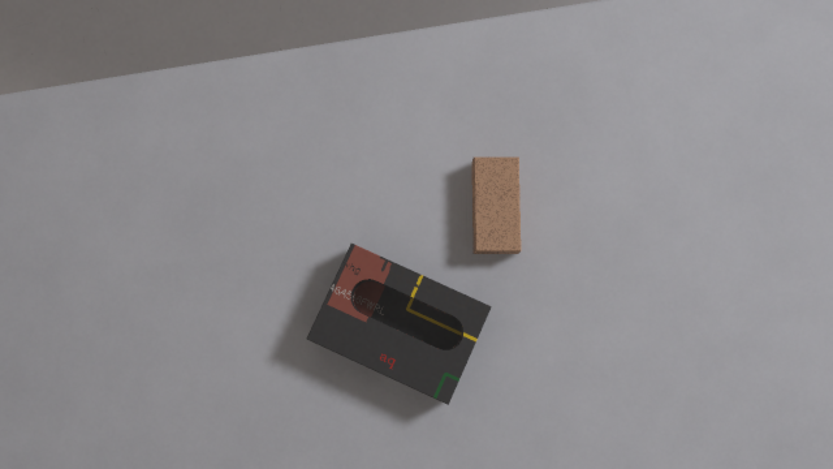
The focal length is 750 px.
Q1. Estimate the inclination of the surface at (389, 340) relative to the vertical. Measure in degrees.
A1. 90°

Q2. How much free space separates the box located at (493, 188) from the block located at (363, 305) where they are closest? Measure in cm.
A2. 2.5 cm

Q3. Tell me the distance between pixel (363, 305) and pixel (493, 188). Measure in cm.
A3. 10.2 cm

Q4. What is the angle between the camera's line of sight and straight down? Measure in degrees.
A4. 7°

